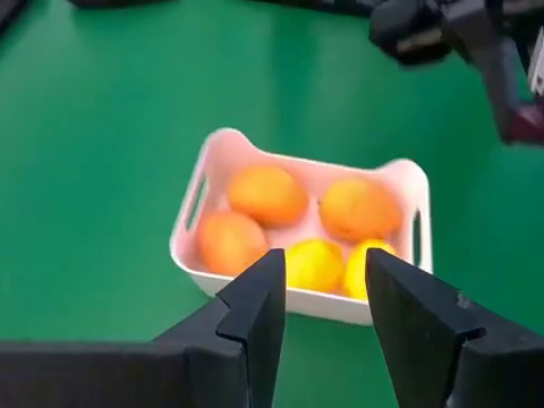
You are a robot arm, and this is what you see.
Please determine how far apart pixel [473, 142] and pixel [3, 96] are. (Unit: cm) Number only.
57
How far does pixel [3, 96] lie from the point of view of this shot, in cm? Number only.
45
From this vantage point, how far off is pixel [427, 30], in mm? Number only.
236
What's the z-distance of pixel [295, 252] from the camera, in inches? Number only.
12
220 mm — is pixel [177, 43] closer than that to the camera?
no
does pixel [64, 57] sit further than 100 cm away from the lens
no
